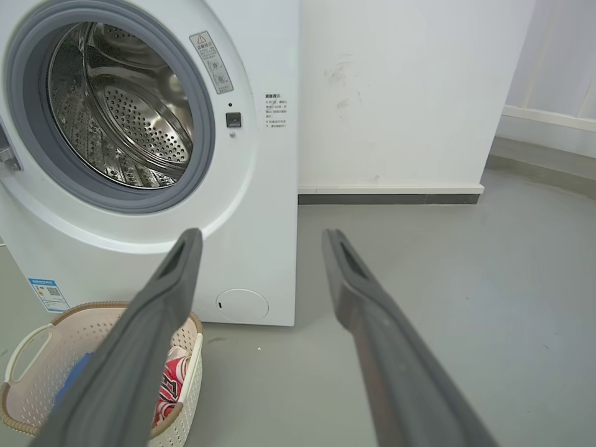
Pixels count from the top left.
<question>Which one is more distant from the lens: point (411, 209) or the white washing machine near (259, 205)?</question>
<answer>point (411, 209)</answer>
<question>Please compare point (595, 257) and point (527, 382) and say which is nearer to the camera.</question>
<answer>point (527, 382)</answer>
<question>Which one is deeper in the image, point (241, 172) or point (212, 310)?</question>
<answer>point (212, 310)</answer>
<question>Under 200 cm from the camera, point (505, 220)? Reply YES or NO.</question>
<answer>YES</answer>
